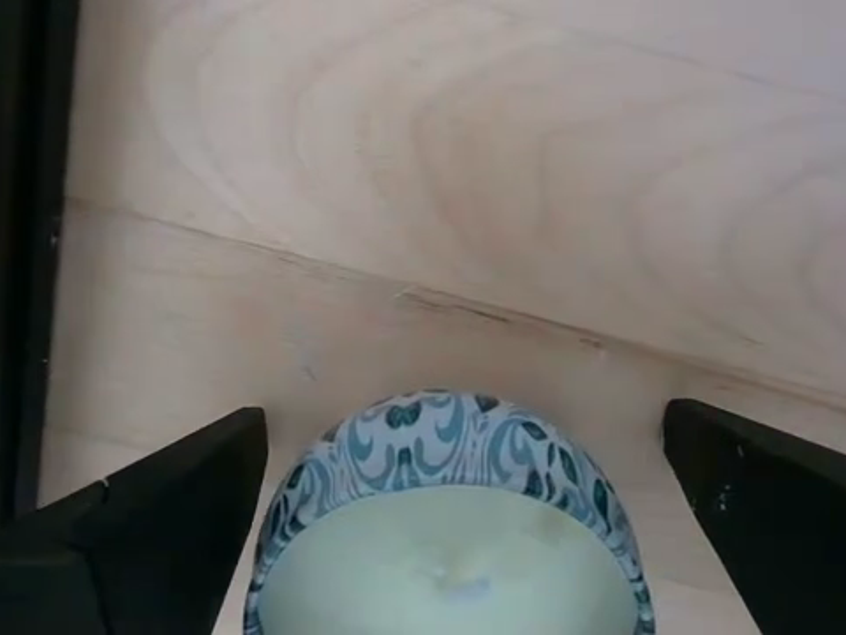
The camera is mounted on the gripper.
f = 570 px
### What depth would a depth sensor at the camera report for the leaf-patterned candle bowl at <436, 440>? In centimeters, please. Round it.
Somewhere near 8 cm.

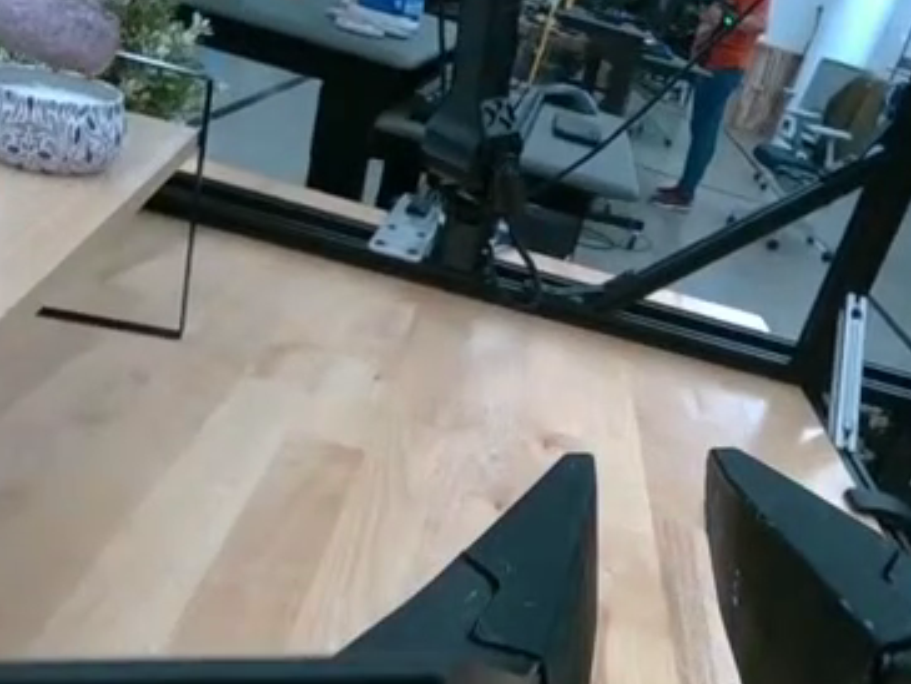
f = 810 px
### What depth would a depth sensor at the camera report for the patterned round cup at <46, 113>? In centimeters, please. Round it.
Somewhere near 35 cm.

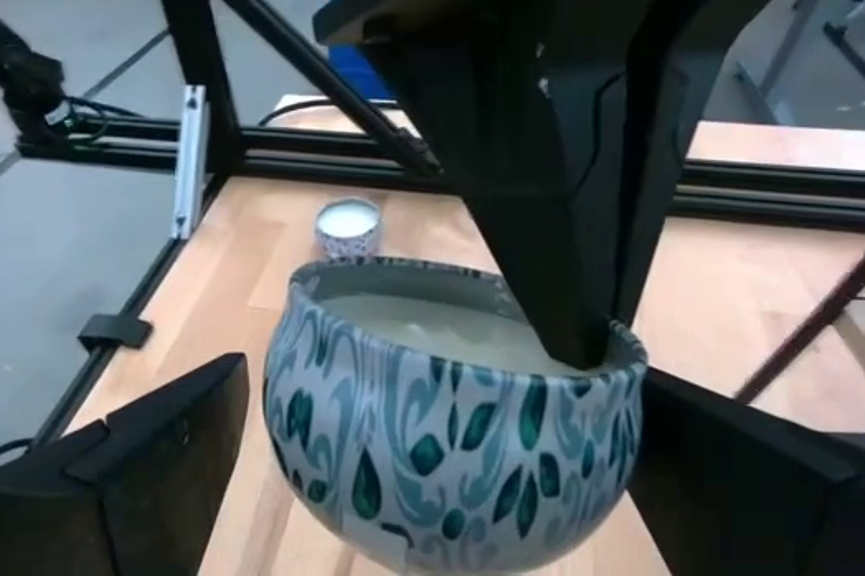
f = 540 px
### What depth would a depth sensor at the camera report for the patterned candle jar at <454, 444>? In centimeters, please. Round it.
Somewhere near 6 cm.

